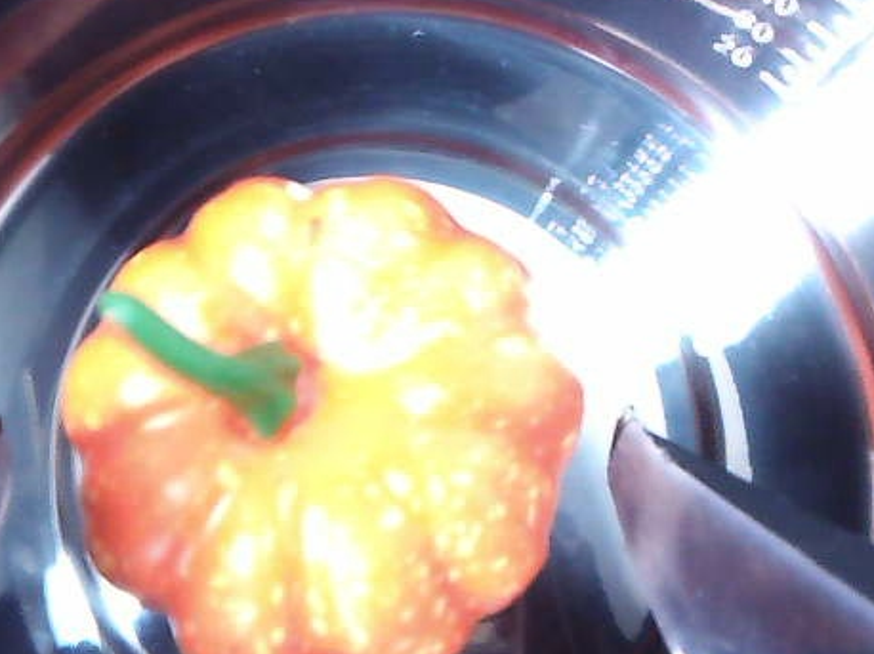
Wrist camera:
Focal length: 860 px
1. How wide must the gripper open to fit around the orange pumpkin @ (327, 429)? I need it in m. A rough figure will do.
About 0.07 metres.
